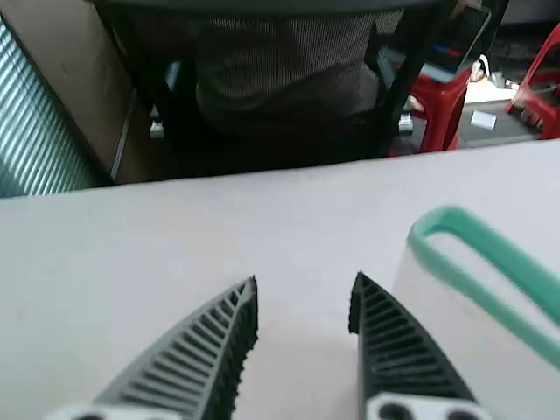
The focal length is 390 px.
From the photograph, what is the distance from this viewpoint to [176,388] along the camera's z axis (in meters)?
0.084

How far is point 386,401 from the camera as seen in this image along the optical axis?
7.9 centimetres

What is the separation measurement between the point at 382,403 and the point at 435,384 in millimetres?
17

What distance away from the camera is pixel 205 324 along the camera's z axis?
104 millimetres

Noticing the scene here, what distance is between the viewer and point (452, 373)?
9.0 centimetres

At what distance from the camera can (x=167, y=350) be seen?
0.093m

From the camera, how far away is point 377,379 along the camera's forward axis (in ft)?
0.293

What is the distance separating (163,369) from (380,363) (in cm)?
5.0

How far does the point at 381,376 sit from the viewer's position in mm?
90

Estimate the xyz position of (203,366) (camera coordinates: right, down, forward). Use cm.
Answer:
(-1.7, 3.5, 9.1)

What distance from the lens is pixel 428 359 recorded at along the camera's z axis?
0.095m

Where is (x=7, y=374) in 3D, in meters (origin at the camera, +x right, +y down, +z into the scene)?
(-0.243, 0.145, 0.352)

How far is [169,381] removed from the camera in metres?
0.085

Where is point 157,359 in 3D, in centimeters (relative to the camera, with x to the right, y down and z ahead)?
(-2.7, 3.3, 9.0)

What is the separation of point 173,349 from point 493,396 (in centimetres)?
29.3
